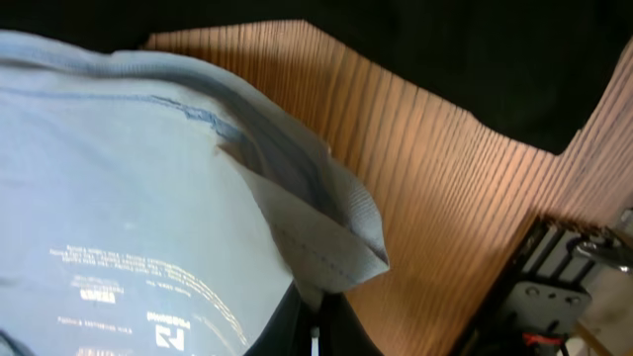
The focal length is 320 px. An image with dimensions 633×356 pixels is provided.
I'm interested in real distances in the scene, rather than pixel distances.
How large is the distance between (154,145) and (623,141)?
37.0 centimetres

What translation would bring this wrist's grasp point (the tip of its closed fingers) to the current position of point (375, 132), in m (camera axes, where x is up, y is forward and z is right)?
(0.070, 0.161, 0.049)

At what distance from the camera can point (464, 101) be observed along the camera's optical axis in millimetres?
231

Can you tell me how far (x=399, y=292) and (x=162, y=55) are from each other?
0.31 m

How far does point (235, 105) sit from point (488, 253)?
26.4 cm

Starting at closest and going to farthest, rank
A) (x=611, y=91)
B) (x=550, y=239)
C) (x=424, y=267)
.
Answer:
(x=611, y=91)
(x=550, y=239)
(x=424, y=267)

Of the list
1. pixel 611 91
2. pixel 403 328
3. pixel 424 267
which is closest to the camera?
pixel 611 91

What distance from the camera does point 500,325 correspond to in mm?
321

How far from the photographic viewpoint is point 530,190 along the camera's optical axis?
267mm

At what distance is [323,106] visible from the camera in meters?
0.25

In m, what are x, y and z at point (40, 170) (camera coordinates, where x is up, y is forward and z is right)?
(0.006, 0.304, -0.262)

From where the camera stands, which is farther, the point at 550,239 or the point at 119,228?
the point at 119,228

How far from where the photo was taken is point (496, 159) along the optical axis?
25.7 centimetres

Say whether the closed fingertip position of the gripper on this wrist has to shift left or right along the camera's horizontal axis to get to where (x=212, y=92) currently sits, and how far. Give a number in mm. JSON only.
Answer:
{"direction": "left", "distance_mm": 76}

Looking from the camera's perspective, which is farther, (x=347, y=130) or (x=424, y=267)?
(x=424, y=267)

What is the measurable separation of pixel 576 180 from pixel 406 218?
0.14 m

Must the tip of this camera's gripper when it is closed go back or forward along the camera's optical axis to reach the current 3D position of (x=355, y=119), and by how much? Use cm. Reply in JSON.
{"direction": "forward", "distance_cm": 15.8}

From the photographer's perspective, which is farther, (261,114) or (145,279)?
(145,279)

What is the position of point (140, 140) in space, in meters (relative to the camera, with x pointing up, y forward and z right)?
(0.030, 0.271, -0.147)

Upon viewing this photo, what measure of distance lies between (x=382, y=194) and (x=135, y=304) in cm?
32.3

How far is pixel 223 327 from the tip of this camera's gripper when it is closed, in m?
0.33

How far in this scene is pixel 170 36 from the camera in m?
0.24

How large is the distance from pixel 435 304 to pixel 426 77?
241 millimetres

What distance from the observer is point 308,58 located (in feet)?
0.77

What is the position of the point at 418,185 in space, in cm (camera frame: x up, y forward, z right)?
(-0.7, 27.5, 9.0)

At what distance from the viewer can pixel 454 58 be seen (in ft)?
0.69

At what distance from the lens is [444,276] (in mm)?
320
